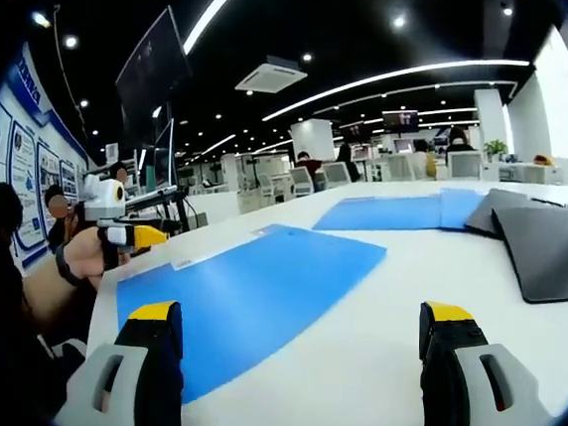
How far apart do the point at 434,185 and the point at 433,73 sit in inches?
203.95

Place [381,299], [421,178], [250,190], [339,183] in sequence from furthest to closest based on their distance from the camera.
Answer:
[250,190]
[339,183]
[421,178]
[381,299]

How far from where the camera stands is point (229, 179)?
5732 millimetres

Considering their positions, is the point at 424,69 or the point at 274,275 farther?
the point at 424,69

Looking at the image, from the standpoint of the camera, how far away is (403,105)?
5455 mm

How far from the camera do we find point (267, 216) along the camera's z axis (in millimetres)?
653

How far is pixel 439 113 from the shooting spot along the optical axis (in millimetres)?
4936

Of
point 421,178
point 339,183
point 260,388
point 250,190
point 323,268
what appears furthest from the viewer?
point 250,190

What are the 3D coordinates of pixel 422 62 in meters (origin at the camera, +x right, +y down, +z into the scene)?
(2.758, -3.102, 2.714)

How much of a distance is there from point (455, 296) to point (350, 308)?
4.27 inches

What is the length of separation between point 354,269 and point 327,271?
0.032 metres

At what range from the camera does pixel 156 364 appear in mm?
56

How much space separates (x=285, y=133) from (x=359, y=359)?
20.431 feet

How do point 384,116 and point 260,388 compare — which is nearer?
point 260,388

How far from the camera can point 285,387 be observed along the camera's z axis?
0.339 ft

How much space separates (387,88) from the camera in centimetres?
448.0

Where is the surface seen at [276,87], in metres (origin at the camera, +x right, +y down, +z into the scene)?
(-0.183, -2.548, 3.731)

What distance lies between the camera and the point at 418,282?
183 mm

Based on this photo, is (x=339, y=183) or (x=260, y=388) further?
(x=339, y=183)

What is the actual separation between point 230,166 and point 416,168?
4693mm

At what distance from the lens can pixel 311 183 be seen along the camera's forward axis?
375.0 cm

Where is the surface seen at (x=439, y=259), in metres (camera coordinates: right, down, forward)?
(0.198, 0.061, 0.210)

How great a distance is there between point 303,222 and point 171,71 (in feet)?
2.341
